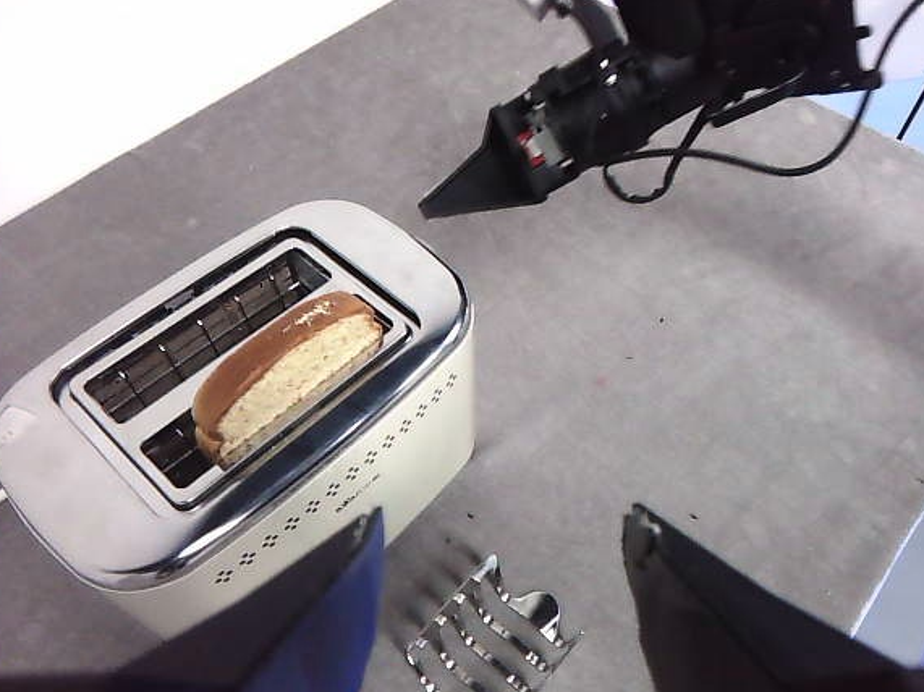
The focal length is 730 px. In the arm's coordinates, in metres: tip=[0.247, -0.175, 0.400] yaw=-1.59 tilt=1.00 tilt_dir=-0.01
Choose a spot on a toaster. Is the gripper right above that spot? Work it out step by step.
Toaster: pixel (175, 535)
Where the gripper would land: below the picture
Offset right in the picture ≈ -0.158 m
Offset up in the picture ≈ 0.098 m
Picture right, in the arm's axes = (cos(yaw), sin(yaw)) = (cos(-1.59), sin(-1.59)) = (-0.019, -1.000)
Picture up, in the arm's axes = (-sin(yaw), cos(yaw)) = (1.000, -0.019)
Move = offset right × picture right + offset up × picture up = -0.158 × (-0.019, -1.000) + 0.098 × (1.000, -0.019) = (0.101, 0.156) m
Target = tip + move = (0.247, -0.175) + (0.101, 0.156) = (0.348, -0.019) m
Distance to move = √(0.101² + 0.156²) = 0.186 m
Lined up (within 0.02 m)? 0.186 ≥ 0.02, so no
